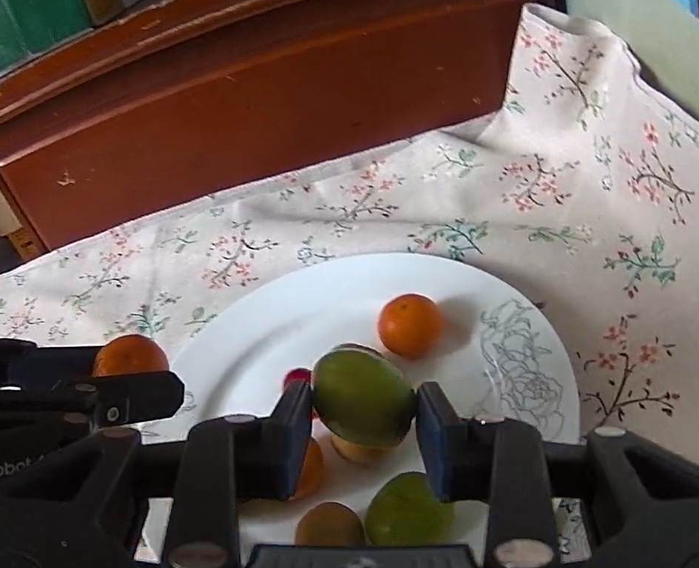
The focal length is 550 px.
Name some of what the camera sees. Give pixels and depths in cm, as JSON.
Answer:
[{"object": "oval green fruit", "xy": [364, 406], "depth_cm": 13.4}]

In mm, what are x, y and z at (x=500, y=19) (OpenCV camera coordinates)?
(99, -173, 325)

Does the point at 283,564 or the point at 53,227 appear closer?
the point at 283,564

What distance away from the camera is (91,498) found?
0.216 feet

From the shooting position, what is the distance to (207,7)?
0.975ft

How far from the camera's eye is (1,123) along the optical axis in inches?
13.68

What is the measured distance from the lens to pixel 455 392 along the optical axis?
9.44 inches

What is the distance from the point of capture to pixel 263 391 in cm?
26.9

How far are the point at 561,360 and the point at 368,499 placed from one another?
0.324 feet

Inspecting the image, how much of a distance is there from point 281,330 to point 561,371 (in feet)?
0.480

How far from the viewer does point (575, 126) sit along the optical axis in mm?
323

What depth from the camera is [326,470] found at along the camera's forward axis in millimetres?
226

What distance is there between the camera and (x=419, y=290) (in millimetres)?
282

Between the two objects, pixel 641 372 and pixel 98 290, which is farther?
pixel 98 290

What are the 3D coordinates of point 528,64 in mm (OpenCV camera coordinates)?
(109, -134, 307)

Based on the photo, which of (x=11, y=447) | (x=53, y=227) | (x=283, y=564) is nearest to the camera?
(x=283, y=564)

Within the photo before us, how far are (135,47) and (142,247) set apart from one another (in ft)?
0.499

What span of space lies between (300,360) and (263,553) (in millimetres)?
219
